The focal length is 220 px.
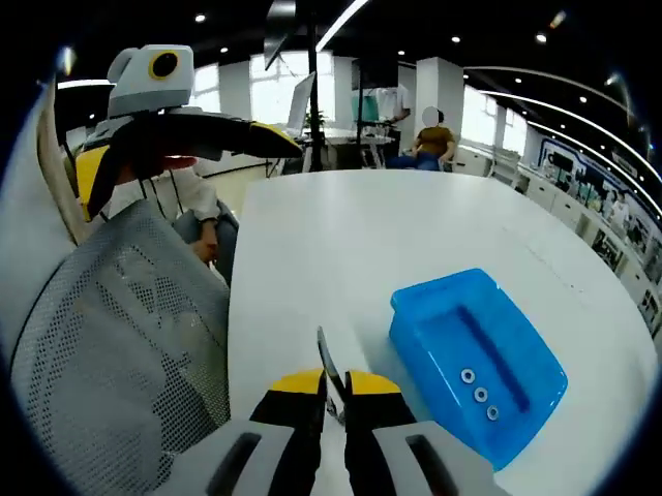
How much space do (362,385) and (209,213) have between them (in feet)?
2.80

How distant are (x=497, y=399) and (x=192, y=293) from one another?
0.33m

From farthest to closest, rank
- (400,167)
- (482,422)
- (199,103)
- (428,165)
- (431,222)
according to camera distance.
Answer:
1. (199,103)
2. (400,167)
3. (428,165)
4. (431,222)
5. (482,422)

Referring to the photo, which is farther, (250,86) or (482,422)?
(250,86)

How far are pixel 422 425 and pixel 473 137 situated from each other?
5559mm

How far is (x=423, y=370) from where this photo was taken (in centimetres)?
14.6

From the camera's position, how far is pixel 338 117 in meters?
3.53

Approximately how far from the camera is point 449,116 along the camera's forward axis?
2821mm

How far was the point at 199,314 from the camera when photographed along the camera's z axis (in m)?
0.20

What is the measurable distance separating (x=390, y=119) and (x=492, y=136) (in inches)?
154.46

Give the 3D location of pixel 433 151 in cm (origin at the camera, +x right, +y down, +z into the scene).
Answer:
(100.7, -113.8, 182.2)

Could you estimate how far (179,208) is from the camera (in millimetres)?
747

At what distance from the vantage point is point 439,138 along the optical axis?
69.10 inches

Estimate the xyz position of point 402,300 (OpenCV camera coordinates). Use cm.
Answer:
(5.8, 3.0, 17.5)

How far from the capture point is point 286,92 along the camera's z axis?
3.01 metres

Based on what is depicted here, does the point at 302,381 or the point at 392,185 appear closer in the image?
the point at 302,381

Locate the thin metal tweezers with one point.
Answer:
[327, 357]

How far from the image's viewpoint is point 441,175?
0.74m
